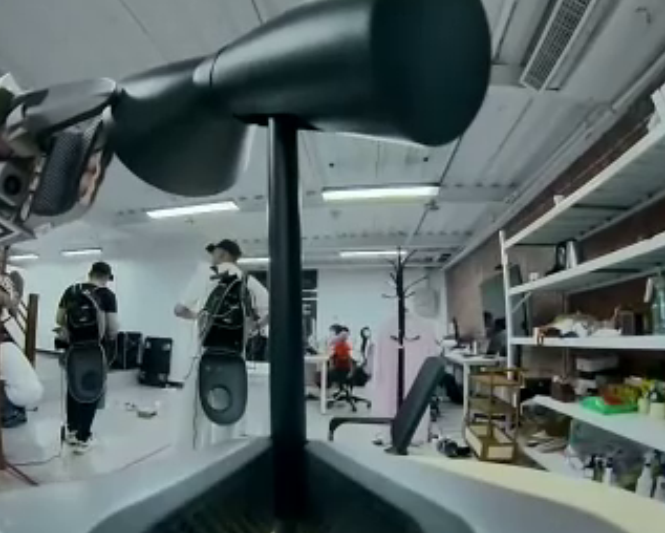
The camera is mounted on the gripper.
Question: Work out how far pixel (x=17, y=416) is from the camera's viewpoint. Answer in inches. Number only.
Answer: 86.5

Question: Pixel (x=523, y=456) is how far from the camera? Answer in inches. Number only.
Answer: 83.2

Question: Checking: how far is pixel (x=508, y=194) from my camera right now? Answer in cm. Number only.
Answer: 385.3

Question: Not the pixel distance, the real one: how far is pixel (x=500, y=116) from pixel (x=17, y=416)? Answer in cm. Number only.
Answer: 566.2

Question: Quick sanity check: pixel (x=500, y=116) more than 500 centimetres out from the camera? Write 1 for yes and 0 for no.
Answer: 0

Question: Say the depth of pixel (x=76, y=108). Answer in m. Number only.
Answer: 0.186

